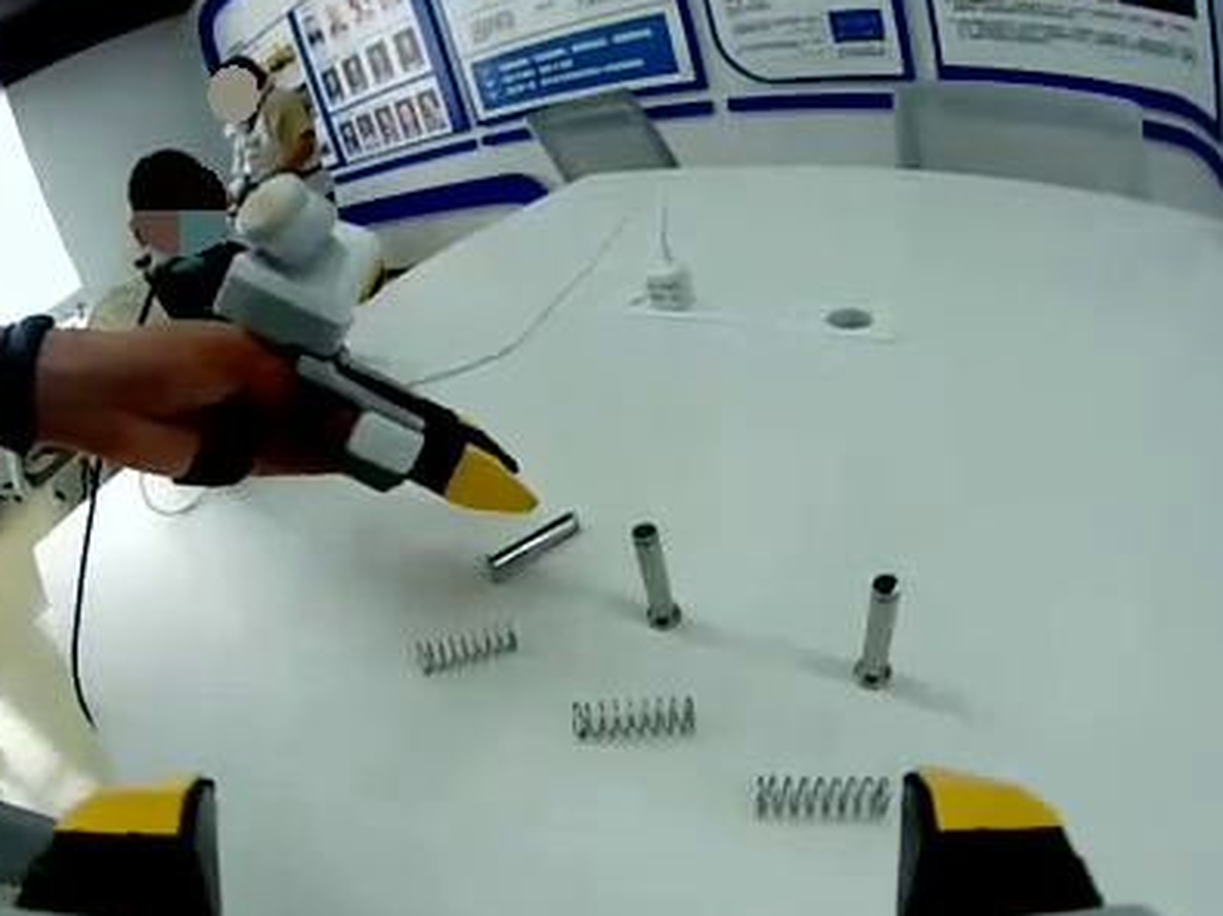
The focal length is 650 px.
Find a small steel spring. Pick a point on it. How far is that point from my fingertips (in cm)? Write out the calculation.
Where the fingertips would meet: at (580, 775), depth ≈ 12.5 cm
Small steel spring: at (648, 716), depth ≈ 26.2 cm
Forward = object depth - fingertip depth = 26.2 - 12.5 = 13.7 cm
Right of the fingertips ≈ 3.3 cm
Down from the fingertips ≈ 3.9 cm
Straight-line distance = √(forward² + right² + down²) = √(13.7² + 3.3² + 3.9²) = 14.6 cm
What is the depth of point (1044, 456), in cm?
31.1
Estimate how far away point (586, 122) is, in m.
1.54
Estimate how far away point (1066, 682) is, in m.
0.21
